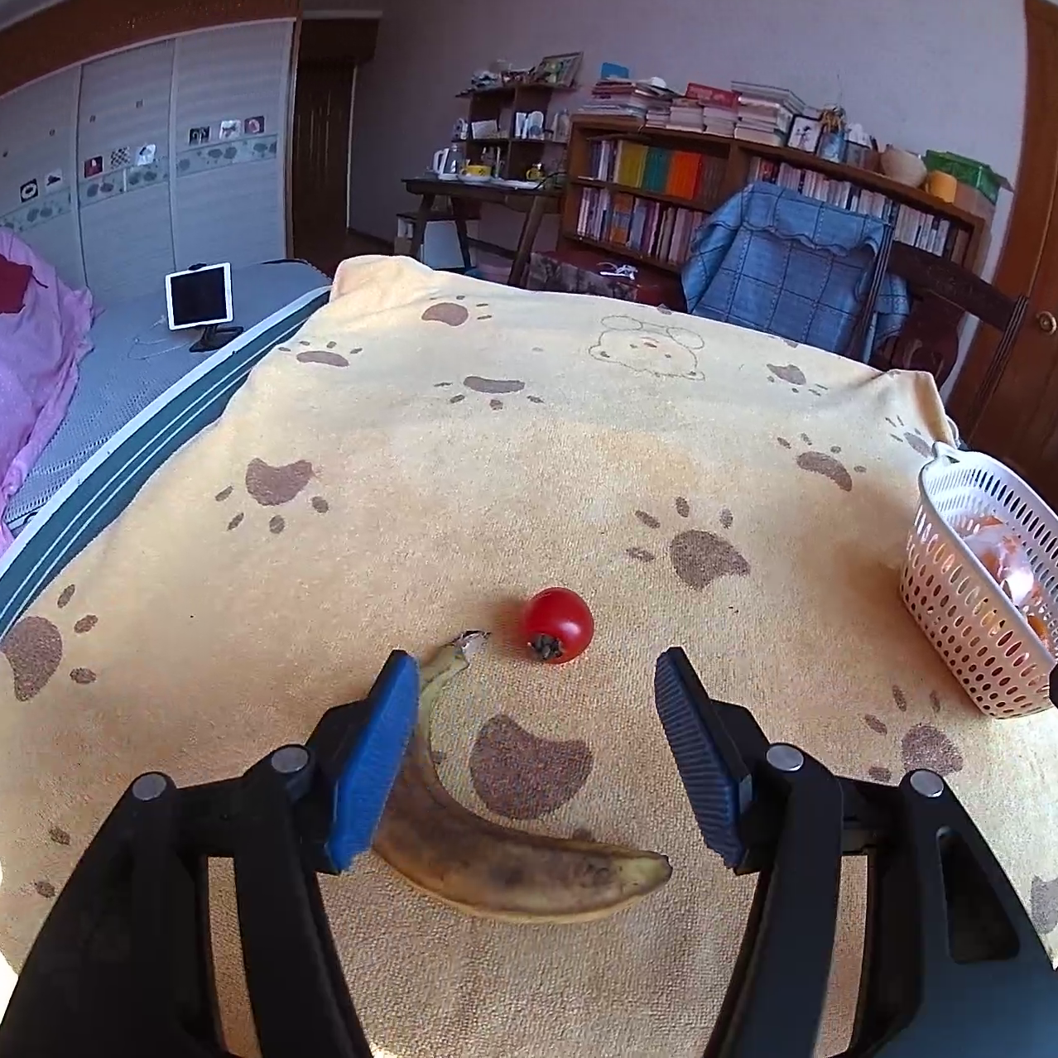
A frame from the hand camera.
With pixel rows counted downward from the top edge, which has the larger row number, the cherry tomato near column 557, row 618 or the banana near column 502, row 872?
the banana

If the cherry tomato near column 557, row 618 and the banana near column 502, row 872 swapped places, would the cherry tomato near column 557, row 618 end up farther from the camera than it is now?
no

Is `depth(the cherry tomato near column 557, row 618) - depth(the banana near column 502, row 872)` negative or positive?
positive

